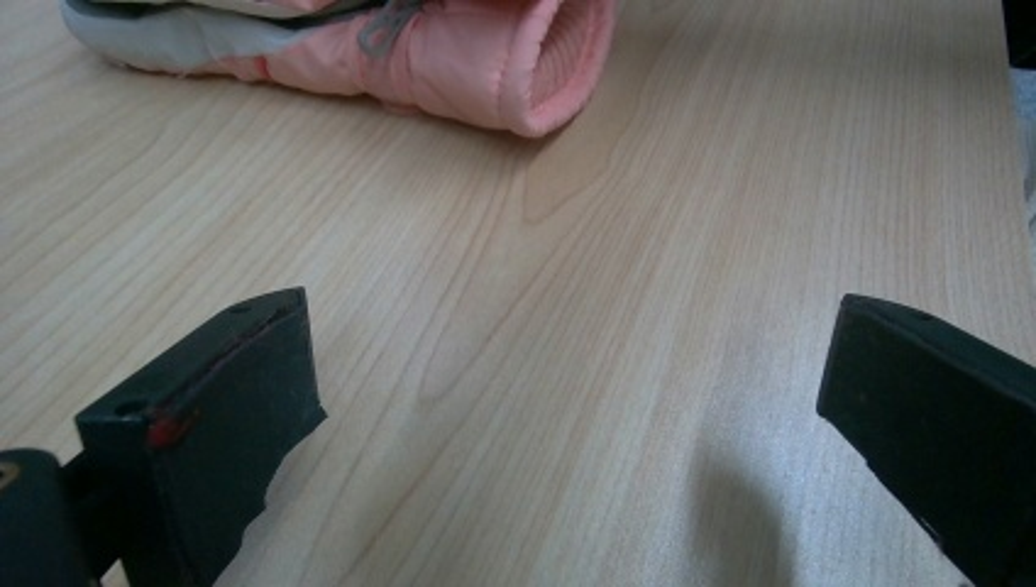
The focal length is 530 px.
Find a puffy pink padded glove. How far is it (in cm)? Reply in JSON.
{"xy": [487, 62], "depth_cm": 14.2}
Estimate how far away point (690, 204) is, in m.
0.15
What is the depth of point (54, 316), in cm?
13.4
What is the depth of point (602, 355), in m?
0.12
